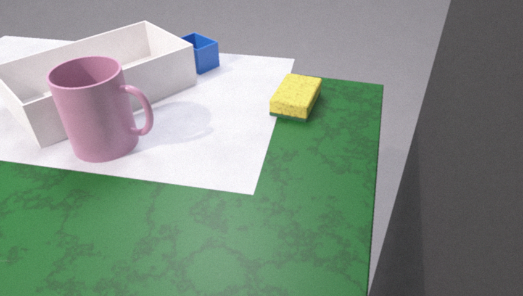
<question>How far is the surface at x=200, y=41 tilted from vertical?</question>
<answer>approximately 0°</answer>
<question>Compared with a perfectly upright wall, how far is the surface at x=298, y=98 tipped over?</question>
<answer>approximately 90°</answer>
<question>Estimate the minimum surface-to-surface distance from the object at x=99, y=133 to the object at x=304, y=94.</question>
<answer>approximately 17.1 cm</answer>
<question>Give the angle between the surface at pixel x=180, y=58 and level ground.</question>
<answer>approximately 90°</answer>
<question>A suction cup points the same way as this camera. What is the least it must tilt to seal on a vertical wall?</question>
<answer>approximately 38°</answer>
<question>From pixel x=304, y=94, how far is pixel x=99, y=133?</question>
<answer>approximately 29.2 cm</answer>
